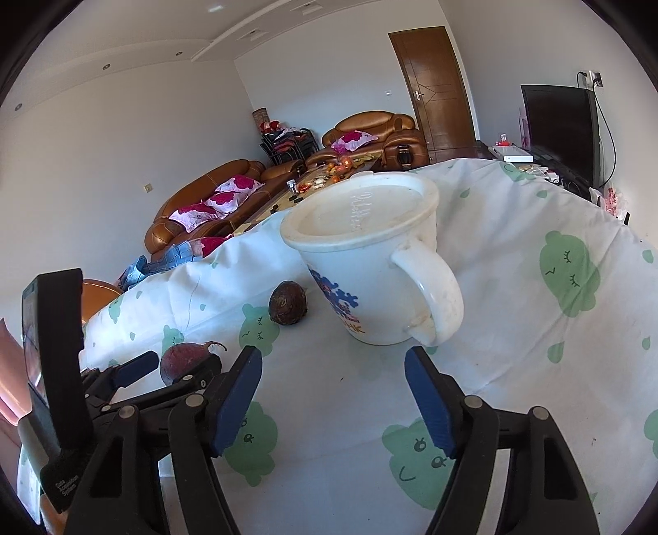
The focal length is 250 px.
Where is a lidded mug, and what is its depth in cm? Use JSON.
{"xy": [370, 263], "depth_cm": 12.5}
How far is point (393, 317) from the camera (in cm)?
15.4
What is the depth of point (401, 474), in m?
0.103
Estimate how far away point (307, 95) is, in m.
3.273
